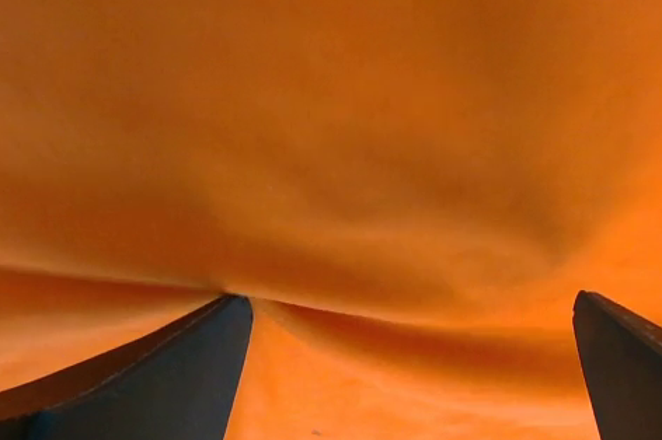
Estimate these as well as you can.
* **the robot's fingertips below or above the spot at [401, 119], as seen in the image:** below
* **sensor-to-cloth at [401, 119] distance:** 4.7 in
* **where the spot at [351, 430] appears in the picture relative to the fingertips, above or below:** below
